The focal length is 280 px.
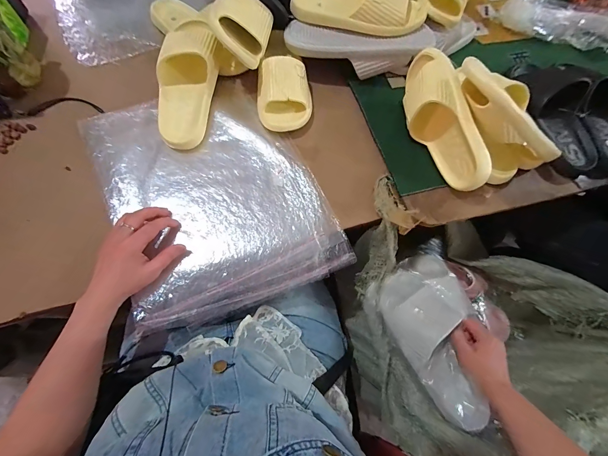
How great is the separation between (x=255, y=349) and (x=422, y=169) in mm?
464

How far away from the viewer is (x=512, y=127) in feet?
1.48

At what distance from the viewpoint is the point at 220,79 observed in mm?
555

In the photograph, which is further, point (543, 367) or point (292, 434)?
point (543, 367)

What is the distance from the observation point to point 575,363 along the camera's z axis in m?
0.58

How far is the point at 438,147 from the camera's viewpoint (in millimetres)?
532

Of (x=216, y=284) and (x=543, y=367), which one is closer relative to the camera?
(x=216, y=284)

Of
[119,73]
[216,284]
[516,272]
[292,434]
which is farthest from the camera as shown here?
[516,272]

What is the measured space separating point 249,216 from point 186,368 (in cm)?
23.8

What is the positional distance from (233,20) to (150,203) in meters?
0.33

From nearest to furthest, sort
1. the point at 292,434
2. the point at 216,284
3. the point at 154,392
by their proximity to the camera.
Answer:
the point at 292,434
the point at 154,392
the point at 216,284

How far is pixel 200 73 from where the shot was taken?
0.52 metres

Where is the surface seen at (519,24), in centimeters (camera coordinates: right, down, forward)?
(50.0, -47.4, 69.9)

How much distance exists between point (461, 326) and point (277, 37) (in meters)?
0.62

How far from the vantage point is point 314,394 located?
0.35 metres

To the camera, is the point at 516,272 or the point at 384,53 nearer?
the point at 384,53

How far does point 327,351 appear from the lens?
0.51m

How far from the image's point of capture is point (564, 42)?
716 millimetres

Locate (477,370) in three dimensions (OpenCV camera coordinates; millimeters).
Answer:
(275, 229, 461)

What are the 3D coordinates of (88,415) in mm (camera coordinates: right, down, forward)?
(-281, 245, 354)

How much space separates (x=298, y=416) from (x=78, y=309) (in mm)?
317

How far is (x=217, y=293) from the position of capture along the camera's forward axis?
0.43 meters

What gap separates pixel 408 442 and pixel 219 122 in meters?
0.64
